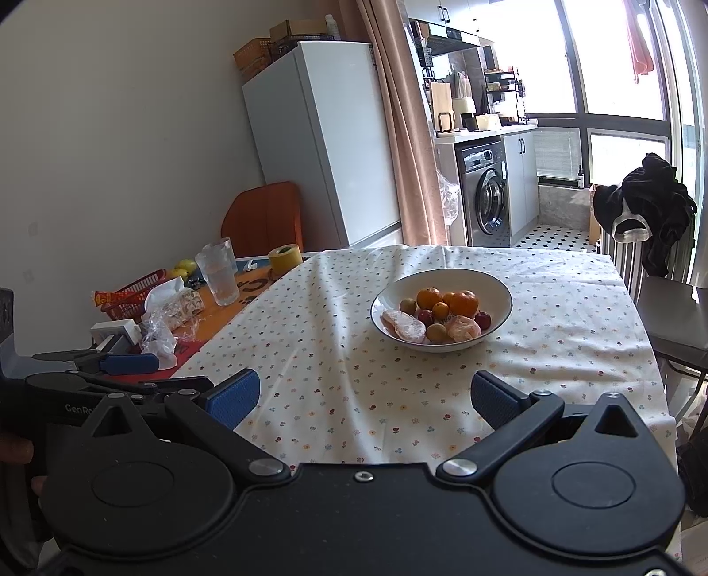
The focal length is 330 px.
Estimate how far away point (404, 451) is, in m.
0.30
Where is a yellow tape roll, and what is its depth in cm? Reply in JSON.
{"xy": [286, 259], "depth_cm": 78.9}
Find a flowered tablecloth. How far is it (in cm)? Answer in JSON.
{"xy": [336, 355], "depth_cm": 45.3}
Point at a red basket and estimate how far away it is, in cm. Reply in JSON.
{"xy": [128, 297], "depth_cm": 70.5}
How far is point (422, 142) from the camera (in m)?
1.39
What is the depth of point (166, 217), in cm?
126.9
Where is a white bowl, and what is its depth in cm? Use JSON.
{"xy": [500, 290], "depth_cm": 46.3}
